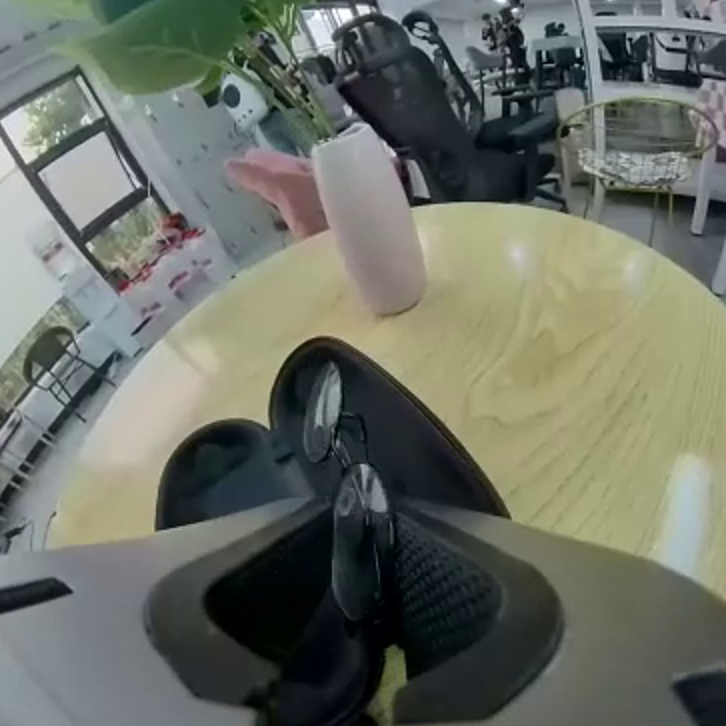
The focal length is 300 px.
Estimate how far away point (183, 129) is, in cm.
205.7
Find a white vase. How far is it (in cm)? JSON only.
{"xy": [361, 193], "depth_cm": 16.9}
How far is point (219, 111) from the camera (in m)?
2.232
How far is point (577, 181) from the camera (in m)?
1.562
